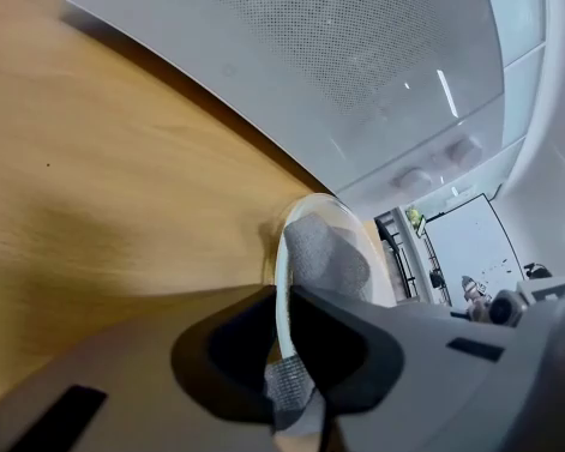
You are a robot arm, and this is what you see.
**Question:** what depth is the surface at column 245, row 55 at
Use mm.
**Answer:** 95

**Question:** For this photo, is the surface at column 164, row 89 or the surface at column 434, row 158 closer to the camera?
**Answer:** surface at column 164, row 89

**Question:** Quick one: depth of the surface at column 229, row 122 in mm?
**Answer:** 154

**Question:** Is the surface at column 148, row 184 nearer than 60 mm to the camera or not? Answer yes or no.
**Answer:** No

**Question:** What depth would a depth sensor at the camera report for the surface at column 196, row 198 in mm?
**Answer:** 108

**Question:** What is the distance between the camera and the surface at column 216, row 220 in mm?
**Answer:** 115

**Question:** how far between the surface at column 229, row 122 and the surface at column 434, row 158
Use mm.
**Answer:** 236

